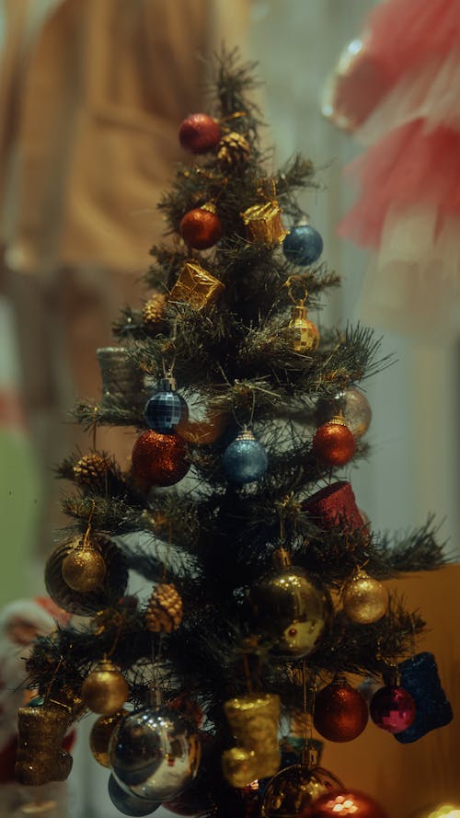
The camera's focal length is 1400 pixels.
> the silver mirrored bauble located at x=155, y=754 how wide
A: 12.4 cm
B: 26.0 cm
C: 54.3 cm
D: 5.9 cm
D
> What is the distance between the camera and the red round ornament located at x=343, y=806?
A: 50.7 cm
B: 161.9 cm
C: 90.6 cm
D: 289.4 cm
C
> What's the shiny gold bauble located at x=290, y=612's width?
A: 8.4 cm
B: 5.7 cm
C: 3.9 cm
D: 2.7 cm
B
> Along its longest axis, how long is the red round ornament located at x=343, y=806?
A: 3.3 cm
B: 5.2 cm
B
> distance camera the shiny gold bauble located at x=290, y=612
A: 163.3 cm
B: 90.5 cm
B
